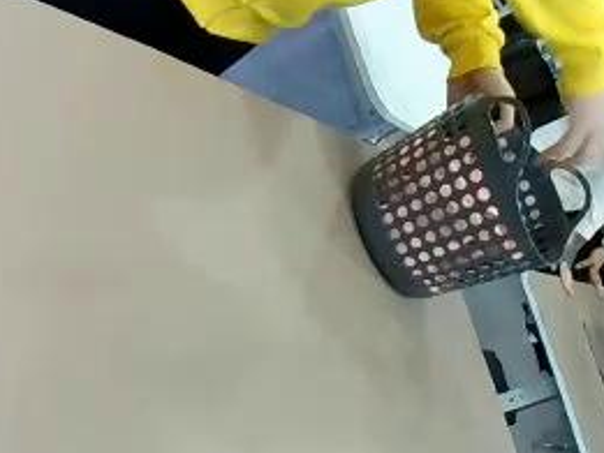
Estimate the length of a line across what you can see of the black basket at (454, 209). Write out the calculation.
Physical span ≈ 19.6 cm
Edges: (423, 128), (488, 278)
Span in the image = √((488 − 423)² + (278 − 128)²) = 163 px
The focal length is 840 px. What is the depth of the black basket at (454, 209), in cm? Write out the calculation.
Distance = focal length × physical span ÷ span in the image = 840 × 19.6 ÷ 163 = 101.0 cm
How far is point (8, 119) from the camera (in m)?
0.559
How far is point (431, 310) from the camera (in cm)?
112.2
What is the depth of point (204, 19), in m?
0.827
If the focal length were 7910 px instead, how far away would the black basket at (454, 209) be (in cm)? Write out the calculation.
Distance = focal length × physical span ÷ span in the image = 7910 × 19.6 ÷ 163 = 951.1 cm
